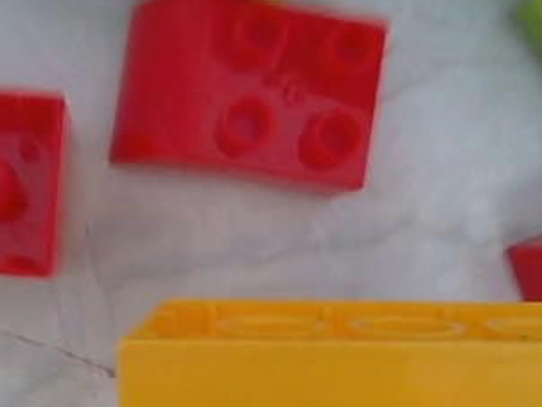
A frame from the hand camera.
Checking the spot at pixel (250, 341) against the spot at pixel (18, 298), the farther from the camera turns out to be the spot at pixel (18, 298).
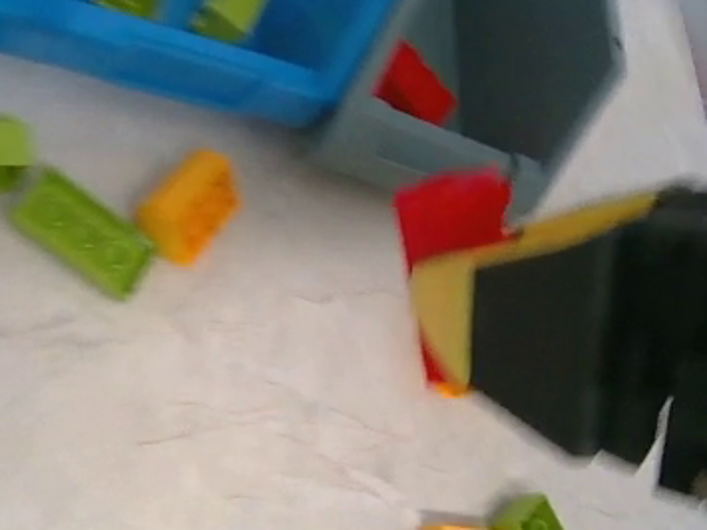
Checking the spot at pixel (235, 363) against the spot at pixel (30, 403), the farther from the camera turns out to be the spot at pixel (235, 363).
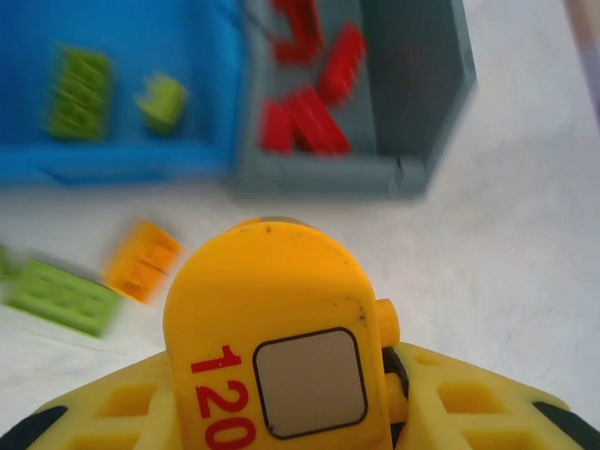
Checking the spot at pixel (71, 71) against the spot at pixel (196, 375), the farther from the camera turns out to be the spot at pixel (71, 71).
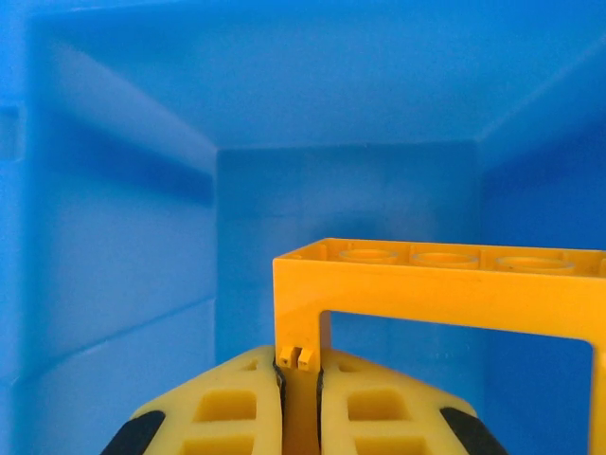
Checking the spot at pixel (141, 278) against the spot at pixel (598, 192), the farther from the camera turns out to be the spot at pixel (141, 278).
